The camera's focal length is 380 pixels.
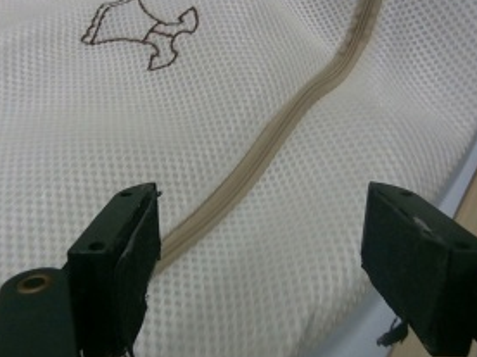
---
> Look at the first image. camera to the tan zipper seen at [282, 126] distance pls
Roughly 19.9 cm.
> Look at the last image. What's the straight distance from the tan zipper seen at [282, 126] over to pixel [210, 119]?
Roughly 3.9 cm.
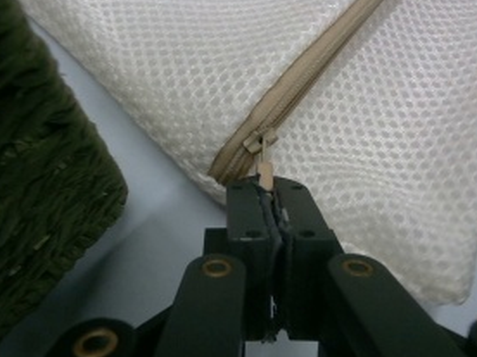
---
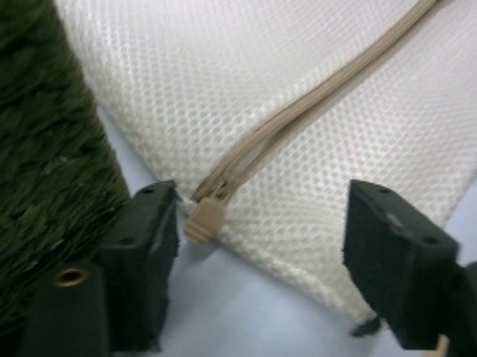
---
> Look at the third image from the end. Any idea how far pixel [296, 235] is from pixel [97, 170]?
Roughly 9.8 cm.
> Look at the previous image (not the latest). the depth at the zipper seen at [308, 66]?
Roughly 13.4 cm.
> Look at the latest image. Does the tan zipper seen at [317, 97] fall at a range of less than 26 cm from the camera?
Yes.
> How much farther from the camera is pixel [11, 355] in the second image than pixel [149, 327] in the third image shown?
3.4 cm.
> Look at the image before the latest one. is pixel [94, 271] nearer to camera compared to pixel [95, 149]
No.
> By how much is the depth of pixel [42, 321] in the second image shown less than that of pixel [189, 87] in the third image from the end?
10.5 cm.
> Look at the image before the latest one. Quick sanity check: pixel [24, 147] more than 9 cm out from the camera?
No.
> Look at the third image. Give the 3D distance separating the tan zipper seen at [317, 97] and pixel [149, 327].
Roughly 12.3 cm.
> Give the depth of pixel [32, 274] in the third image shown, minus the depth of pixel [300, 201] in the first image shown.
-6.6 cm.
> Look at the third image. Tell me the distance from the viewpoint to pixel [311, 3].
Roughly 19.9 cm.
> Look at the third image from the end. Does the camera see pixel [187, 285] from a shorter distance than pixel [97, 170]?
Yes.
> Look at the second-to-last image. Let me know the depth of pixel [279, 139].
Roughly 11.5 cm.
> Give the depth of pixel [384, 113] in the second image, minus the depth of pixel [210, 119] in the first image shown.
-6.1 cm.
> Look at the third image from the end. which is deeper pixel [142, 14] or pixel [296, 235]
Pixel [142, 14].
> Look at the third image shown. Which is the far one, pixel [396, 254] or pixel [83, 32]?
Pixel [83, 32].
